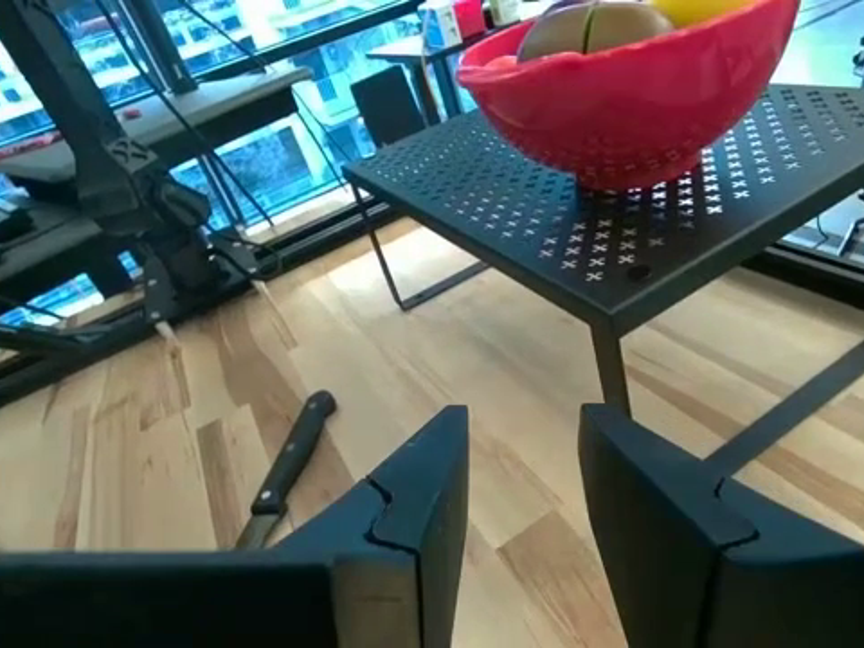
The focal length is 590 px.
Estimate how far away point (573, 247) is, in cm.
24.8
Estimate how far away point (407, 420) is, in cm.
39.9
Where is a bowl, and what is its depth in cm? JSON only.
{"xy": [647, 90], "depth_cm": 21.6}
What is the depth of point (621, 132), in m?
0.235
